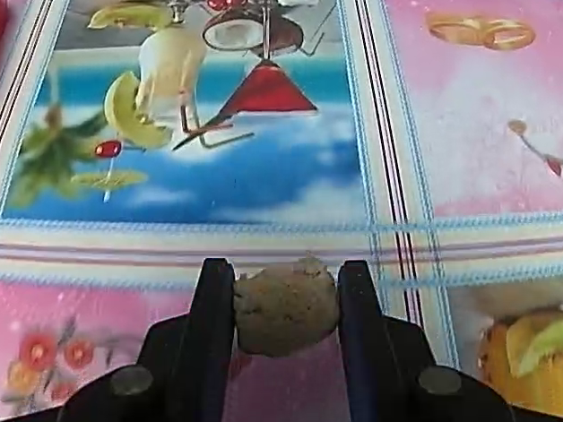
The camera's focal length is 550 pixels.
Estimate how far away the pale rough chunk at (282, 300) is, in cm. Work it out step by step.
True size ≈ 1.9 cm
Edges: (273, 266), (297, 350)
Size in the image = √((297 - 273)² + (350 - 266)²) = 87 px
Depth = focal length · true size / size in the image = 550 · 1.9 / 87 = 12.0 cm
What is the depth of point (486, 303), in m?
0.16
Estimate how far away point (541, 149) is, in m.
0.20
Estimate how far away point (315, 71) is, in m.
0.22
